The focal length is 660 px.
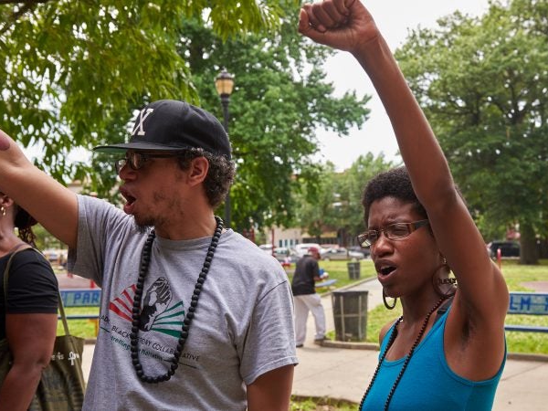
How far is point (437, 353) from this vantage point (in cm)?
183

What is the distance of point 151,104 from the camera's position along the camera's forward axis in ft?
7.30

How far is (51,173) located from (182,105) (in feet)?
12.2

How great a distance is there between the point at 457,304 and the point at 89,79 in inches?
164

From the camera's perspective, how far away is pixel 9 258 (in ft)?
9.04

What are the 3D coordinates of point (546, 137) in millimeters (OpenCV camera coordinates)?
(15001, -3744, 36083)

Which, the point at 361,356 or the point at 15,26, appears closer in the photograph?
the point at 15,26

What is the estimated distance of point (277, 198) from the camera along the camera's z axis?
23547mm

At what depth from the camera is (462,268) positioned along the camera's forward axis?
164 cm

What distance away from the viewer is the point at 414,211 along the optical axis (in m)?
2.10

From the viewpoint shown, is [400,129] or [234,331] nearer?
[400,129]

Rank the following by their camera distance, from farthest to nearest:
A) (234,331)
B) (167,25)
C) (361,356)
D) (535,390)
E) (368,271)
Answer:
(368,271) > (361,356) > (535,390) > (167,25) > (234,331)

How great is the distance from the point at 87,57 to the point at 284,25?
18.4 meters

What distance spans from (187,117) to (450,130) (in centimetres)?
3877

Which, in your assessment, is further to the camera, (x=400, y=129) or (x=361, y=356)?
(x=361, y=356)

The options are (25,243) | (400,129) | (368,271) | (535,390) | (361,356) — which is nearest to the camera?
(400,129)

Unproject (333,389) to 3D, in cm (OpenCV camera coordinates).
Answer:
(76, 233, 831)

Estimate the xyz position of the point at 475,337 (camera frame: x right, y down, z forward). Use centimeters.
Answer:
(53, 35, 174)

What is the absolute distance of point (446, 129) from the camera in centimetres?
3945

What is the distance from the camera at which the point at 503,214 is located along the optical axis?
37706 mm

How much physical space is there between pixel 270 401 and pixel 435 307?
583 mm

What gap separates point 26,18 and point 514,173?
3306 cm

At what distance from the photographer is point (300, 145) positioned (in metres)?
22.4
